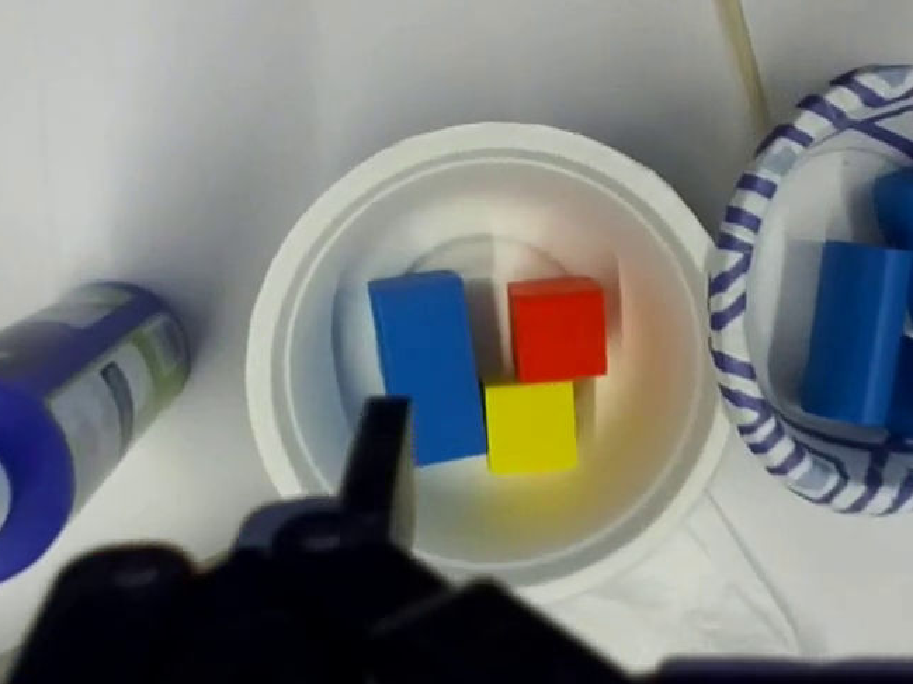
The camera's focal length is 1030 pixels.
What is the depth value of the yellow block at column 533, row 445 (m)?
I'd say 0.360 m.
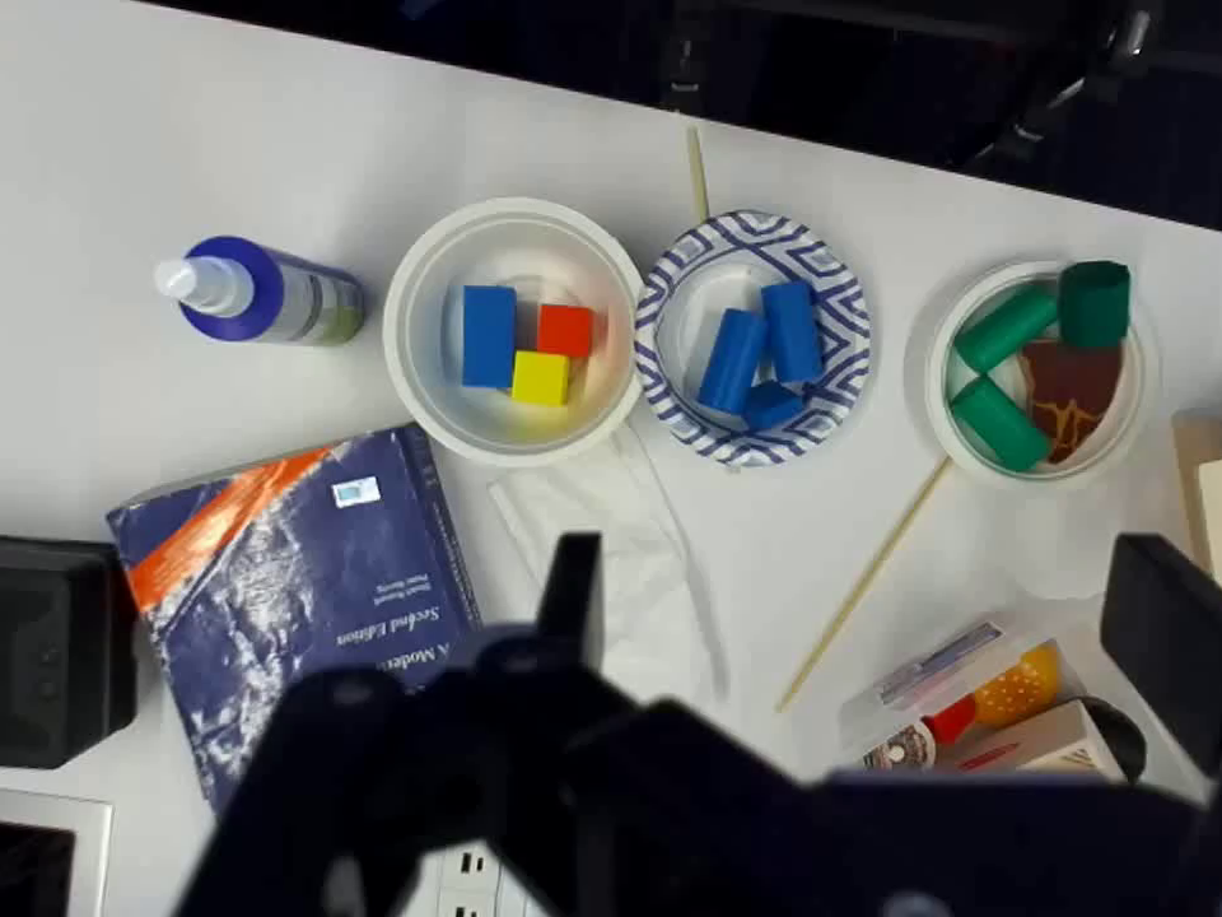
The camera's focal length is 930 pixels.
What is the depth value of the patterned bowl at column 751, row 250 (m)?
I'd say 0.585 m.
